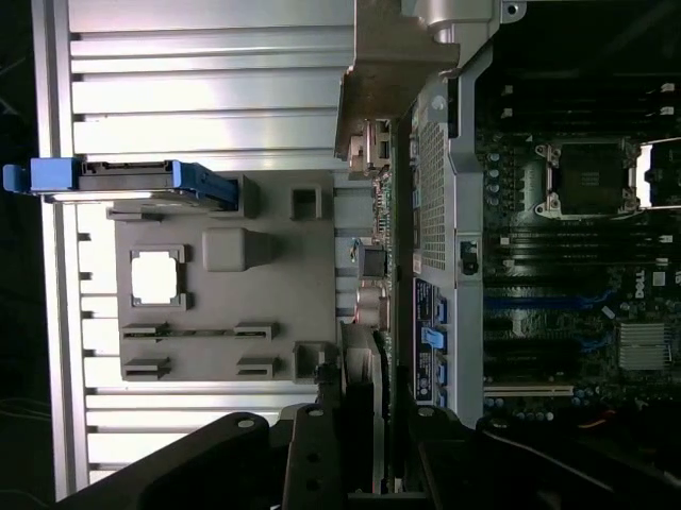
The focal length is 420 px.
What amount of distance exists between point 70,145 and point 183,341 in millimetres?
229

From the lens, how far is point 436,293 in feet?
1.006

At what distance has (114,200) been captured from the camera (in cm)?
27.0

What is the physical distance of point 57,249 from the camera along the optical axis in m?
0.422

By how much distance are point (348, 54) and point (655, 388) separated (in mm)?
437

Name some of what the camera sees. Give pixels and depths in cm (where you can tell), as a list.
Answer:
- gpu (387, 256)
- motherboard (576, 276): 39.1 cm

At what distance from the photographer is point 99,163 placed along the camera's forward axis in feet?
0.863

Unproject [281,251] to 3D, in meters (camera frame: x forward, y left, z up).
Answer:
(0.413, 0.057, 0.009)

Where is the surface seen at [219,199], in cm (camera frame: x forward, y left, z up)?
(33.7, 9.6, 4.9)

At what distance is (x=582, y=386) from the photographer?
0.397 metres

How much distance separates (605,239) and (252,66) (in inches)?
14.83

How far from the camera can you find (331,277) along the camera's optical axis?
16.27 inches

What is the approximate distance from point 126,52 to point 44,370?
51.55 inches

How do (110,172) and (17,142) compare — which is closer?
(110,172)

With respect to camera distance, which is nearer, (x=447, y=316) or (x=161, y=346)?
(x=447, y=316)

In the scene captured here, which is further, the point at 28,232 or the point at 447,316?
the point at 28,232

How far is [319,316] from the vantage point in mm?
415

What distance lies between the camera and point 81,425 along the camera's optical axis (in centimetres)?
43.2
